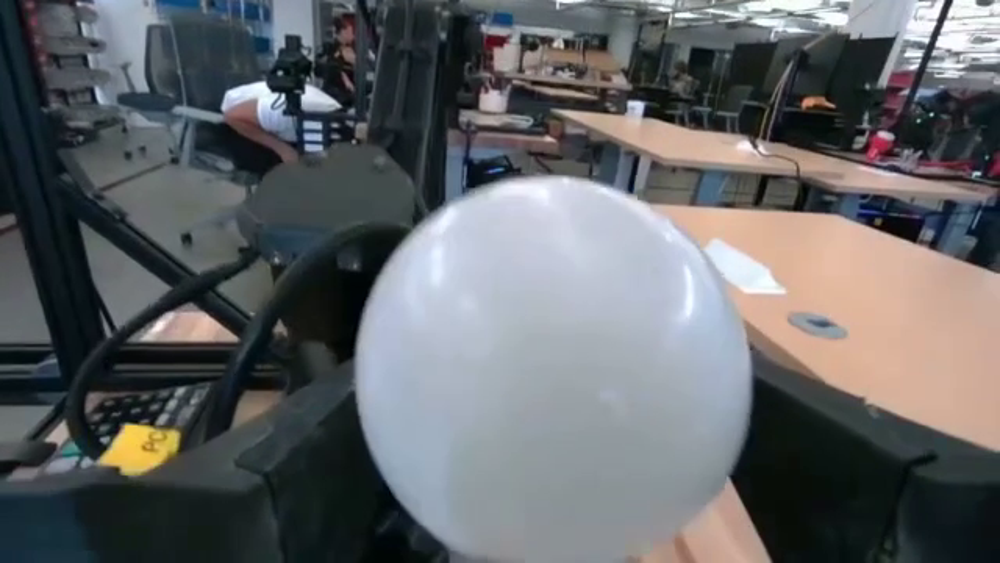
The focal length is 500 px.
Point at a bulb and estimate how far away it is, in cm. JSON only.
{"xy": [553, 366], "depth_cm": 7.1}
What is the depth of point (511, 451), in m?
0.072
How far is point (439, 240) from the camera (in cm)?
7.7
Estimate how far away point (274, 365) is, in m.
0.569
